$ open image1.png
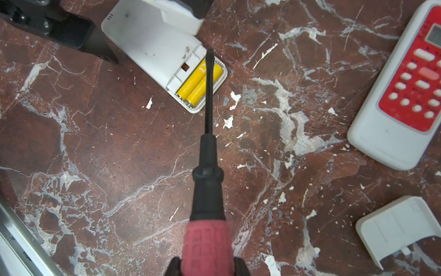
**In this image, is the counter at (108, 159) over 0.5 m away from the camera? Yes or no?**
No.

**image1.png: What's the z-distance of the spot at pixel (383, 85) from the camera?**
Approx. 0.186 m.

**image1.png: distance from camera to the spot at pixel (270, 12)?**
Approx. 0.216 m.

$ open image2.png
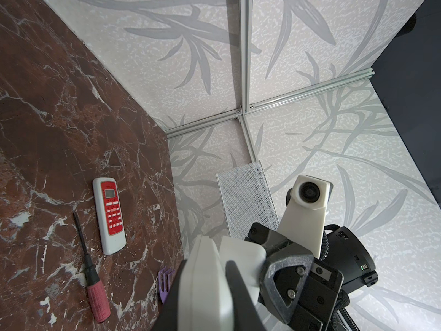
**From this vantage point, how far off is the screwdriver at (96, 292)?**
Approx. 0.275 m.

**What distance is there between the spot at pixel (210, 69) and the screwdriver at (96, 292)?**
Approx. 0.621 m.

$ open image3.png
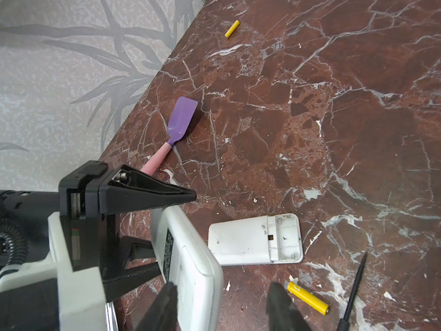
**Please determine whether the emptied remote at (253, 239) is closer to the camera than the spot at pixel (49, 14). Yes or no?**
Yes.

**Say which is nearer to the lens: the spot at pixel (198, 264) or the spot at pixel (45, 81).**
The spot at pixel (198, 264).

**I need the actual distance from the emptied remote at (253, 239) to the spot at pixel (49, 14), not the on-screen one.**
Approx. 0.658 m.

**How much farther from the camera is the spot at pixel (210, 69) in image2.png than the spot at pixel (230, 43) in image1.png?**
0.413 m.

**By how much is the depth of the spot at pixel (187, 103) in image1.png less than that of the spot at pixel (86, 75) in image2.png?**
0.189 m.

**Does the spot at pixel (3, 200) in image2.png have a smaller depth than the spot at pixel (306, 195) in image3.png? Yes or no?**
Yes.

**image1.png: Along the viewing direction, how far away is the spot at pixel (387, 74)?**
Approx. 0.189 m.

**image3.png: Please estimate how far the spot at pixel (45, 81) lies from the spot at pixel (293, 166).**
Approx. 0.635 m.

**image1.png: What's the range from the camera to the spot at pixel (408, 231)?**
Approx. 0.179 m.

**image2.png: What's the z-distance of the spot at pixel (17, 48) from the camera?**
Approx. 0.256 m.

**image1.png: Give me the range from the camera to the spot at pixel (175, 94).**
Approx. 0.200 m.

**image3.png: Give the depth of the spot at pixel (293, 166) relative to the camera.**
Approx. 0.325 m.

